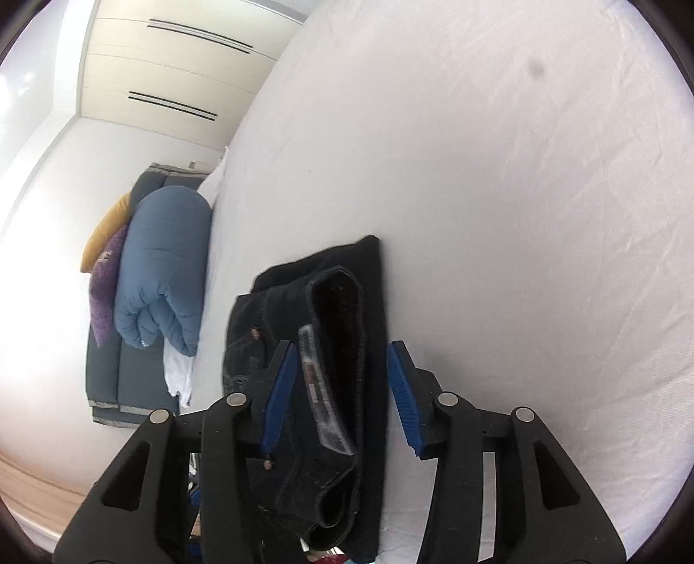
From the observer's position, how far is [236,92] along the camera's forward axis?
217.5 cm

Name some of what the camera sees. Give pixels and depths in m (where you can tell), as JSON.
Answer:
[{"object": "rolled blue duvet", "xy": [161, 269], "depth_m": 0.805}, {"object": "pants", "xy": [338, 347]}]

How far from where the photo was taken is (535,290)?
0.314ft

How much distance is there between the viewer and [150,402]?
1.275 meters

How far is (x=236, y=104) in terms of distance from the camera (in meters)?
2.324

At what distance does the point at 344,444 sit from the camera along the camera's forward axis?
14.2 cm

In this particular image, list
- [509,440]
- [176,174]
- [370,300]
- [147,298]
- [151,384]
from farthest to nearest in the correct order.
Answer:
1. [176,174]
2. [151,384]
3. [147,298]
4. [370,300]
5. [509,440]

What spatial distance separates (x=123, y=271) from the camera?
83.5 cm

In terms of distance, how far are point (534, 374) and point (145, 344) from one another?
1510mm

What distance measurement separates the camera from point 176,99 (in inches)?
76.09

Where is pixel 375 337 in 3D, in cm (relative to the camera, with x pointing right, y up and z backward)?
(1.8, -3.2, -16.2)

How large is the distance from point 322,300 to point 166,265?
0.918 metres

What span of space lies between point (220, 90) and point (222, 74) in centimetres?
20.0

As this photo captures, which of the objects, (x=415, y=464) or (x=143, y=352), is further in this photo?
(x=143, y=352)

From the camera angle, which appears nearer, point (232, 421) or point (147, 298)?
point (232, 421)

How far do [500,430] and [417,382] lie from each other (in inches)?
1.41

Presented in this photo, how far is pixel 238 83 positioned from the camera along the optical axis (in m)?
2.085

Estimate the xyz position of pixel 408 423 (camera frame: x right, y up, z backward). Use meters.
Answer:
(0.021, -0.046, -0.080)
